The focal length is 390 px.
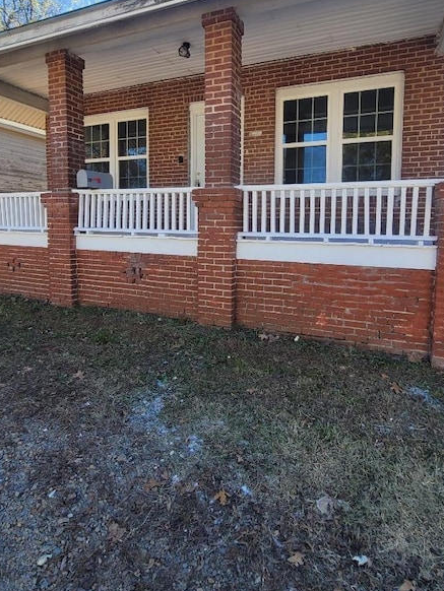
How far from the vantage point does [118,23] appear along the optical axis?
4.46 metres

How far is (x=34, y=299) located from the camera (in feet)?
20.5

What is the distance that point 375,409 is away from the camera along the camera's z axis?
3.03m

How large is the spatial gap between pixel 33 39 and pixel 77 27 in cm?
80

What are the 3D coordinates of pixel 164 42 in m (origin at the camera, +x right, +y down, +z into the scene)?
(-0.81, -3.56, 5.06)

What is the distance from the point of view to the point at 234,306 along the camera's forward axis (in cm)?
452

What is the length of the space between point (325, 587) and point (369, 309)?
103 inches

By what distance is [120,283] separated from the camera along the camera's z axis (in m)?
5.40

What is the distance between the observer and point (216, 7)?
12.8ft

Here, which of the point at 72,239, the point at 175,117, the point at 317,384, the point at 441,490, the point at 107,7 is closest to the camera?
the point at 441,490

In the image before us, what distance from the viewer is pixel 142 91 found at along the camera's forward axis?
696cm

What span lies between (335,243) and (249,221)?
3.93ft

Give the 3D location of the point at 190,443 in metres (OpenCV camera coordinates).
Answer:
(-0.21, 0.98, 2.76)

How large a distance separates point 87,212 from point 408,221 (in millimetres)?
4543

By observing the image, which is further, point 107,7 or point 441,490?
point 107,7

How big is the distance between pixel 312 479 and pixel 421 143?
16.0 ft

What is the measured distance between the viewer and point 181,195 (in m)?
4.93

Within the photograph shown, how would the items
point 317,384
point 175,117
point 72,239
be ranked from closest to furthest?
point 317,384 → point 72,239 → point 175,117

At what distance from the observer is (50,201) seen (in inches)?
221

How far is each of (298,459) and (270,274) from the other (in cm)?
219

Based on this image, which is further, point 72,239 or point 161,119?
point 161,119

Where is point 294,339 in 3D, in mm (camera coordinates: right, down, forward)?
(784, 457, 4243)
